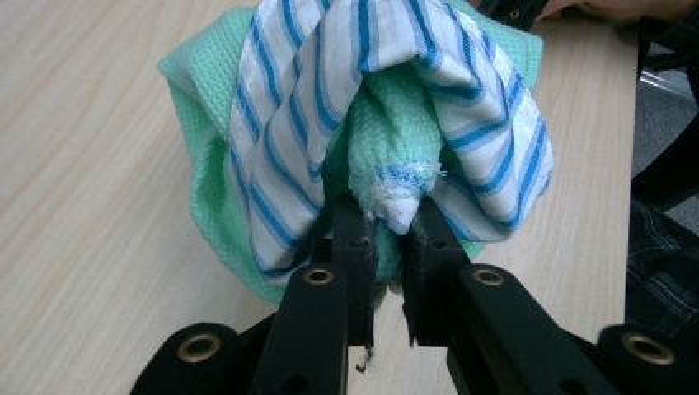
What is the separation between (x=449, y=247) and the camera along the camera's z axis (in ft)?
0.254

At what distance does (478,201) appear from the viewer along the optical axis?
0.095 meters

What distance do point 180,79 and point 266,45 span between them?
0.035 metres

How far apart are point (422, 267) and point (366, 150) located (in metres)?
0.032

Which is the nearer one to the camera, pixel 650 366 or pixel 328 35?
pixel 650 366

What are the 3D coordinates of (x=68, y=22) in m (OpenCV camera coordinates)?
(-0.201, -0.126, 0.254)

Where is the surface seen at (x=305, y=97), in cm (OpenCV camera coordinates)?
(-1.0, -2.3, 8.2)

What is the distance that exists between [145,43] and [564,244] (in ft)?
1.055

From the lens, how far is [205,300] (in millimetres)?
199

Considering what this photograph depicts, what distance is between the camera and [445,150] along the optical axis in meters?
0.095

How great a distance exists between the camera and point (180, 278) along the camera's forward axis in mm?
201

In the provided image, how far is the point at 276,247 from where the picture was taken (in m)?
0.096

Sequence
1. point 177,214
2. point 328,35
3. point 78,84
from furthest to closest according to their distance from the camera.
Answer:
point 78,84, point 177,214, point 328,35

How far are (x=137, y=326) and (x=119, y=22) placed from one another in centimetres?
21.6

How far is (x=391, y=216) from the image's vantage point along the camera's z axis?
88 mm

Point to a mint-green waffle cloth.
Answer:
(198, 99)

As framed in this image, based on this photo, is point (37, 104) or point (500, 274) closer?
point (500, 274)

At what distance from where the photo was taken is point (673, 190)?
0.431m
